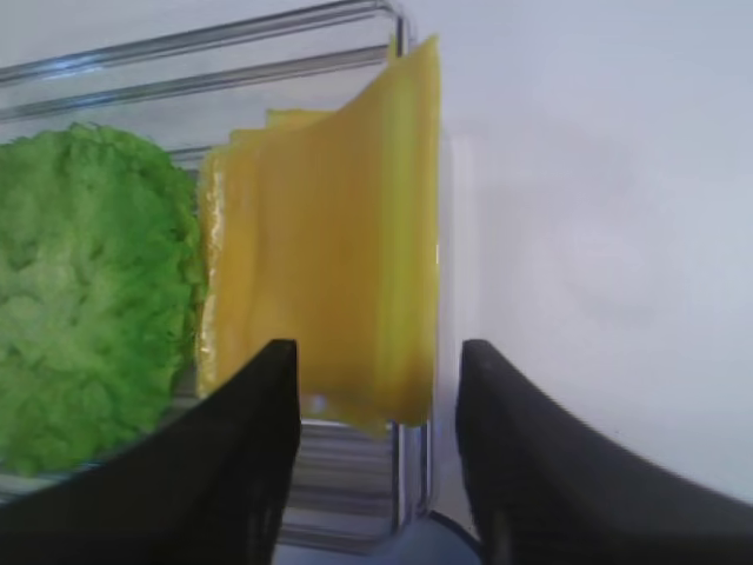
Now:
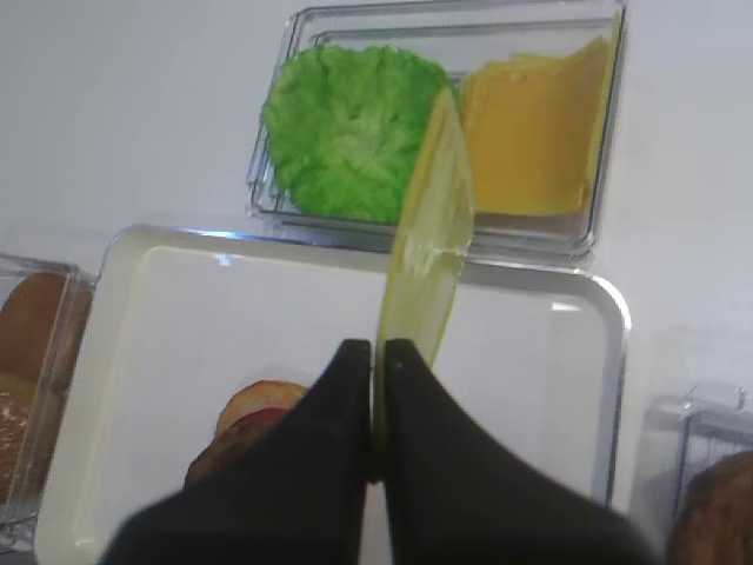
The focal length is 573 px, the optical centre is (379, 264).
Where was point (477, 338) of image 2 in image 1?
out of view
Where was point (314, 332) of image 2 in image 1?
out of view
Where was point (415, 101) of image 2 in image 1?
[126, 219]
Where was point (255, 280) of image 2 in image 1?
out of view
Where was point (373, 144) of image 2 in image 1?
[63, 306]
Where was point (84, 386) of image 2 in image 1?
out of view
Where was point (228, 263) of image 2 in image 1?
out of view
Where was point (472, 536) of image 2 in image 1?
on the gripper
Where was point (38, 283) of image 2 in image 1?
out of view
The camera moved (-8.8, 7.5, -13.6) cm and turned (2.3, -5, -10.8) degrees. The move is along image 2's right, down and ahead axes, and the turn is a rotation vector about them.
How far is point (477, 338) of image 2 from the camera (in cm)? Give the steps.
Match in image 1: out of view, so can't triangulate
Estimated depth ≈ 33.5 cm
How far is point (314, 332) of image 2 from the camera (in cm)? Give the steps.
Match in image 1: out of view, so can't triangulate
Estimated depth ≈ 37.9 cm
